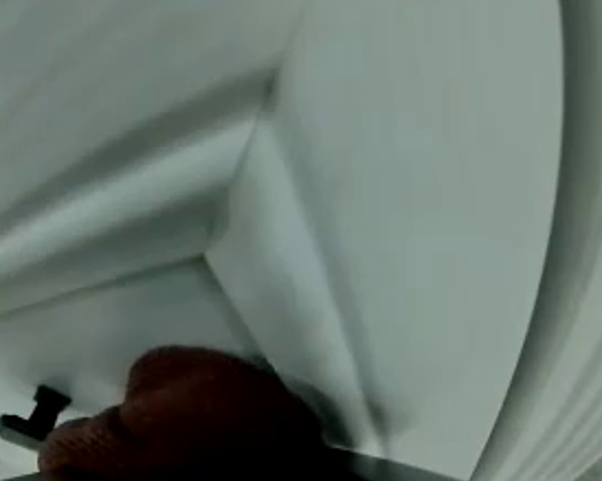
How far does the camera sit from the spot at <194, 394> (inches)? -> 3.0
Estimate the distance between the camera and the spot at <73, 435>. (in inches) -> 2.6
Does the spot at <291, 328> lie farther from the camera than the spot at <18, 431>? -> No
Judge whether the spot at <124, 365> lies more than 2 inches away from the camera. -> Yes
